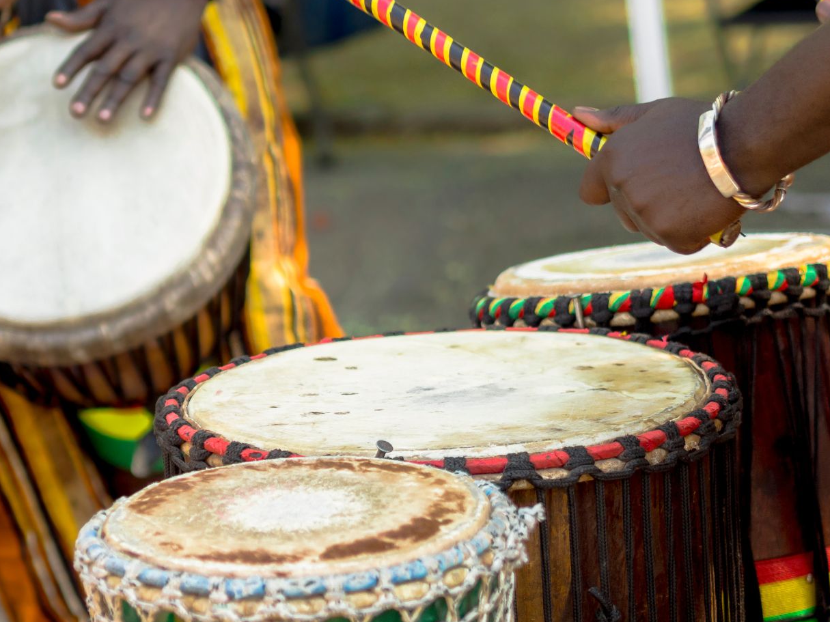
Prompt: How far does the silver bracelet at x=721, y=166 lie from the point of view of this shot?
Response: roughly 1.40 m

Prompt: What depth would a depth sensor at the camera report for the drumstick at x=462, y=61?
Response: roughly 1.55 m

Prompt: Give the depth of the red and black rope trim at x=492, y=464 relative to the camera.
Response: roughly 1.42 m

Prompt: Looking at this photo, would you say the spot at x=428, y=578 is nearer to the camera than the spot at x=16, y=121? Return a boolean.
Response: true

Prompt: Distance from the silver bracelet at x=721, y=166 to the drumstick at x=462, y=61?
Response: roughly 0.23 m

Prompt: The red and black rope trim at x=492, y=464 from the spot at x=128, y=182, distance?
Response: roughly 0.61 m

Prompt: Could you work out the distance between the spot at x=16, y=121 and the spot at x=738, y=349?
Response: roughly 0.64 m

